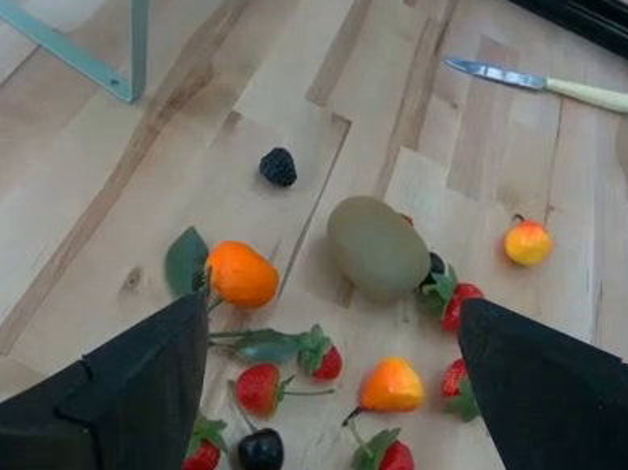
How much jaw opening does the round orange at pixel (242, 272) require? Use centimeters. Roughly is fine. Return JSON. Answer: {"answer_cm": 4}
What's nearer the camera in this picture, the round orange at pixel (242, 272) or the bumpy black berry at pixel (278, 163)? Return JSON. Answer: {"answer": "round orange"}
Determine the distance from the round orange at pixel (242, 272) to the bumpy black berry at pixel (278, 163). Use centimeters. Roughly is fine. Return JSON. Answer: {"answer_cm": 10}
